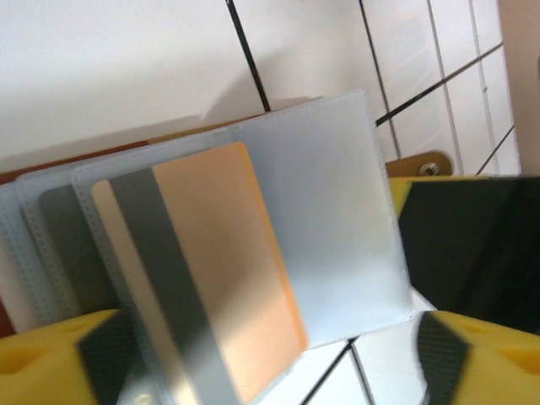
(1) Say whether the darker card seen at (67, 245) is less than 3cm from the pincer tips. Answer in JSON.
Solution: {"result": false}
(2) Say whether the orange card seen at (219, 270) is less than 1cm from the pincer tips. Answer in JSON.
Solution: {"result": false}
